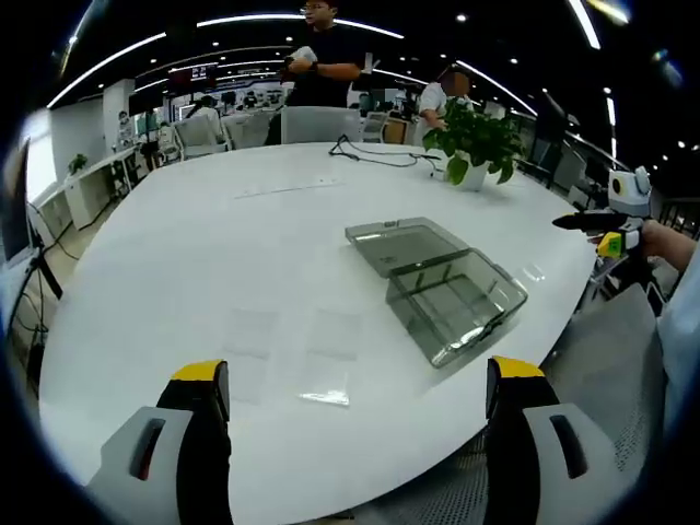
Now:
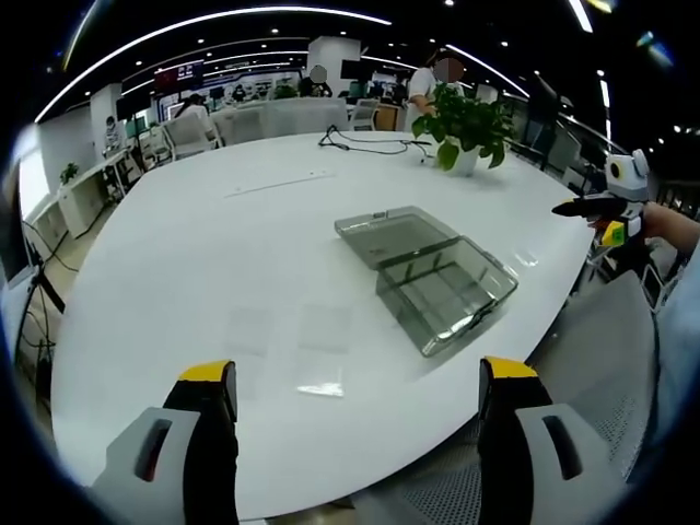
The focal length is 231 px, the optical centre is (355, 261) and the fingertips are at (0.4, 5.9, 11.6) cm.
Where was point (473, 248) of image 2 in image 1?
[483, 260]
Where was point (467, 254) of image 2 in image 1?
[477, 266]
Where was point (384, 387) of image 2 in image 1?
[392, 397]
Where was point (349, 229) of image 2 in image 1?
[360, 236]
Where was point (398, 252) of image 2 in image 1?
[409, 261]
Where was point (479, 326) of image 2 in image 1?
[489, 338]
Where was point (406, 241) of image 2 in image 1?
[416, 251]
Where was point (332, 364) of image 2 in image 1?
[339, 371]
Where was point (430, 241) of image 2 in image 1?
[440, 252]
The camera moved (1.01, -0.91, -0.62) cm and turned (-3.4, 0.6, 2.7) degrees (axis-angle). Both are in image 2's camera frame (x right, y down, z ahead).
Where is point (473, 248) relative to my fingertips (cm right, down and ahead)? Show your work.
Same point in image 1: (483, 260)
Lens distortion: too large to triangulate
Estimated depth ≈ 30.6 cm
Right of the camera ≈ 17.1 cm
Down from the camera ≈ -1.8 cm
Offset = (right, down, depth) - fingertips = (17.1, -1.8, 30.6) - (0.4, 5.9, 11.6) = (16.7, -7.7, 19.0) cm
Would the fingertips close on that exact spot? no
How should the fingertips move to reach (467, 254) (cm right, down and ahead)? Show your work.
Same point in image 1: (477, 266)
Lens distortion: small
Without the rotation = (477, 266) rotated by (3.4, -0.6, -2.7) degrees = (474, 247)
Shift in x = 474 - 467 = 7 px, too small to triangulate
Estimated depth ≈ 31.7 cm
Right of the camera ≈ 16.7 cm
Down from the camera ≈ -1.0 cm
Offset = (right, down, depth) - fingertips = (16.7, -1.0, 31.7) - (0.4, 5.9, 11.6) = (16.3, -6.9, 20.1) cm
Would the fingertips close on that exact spot? no
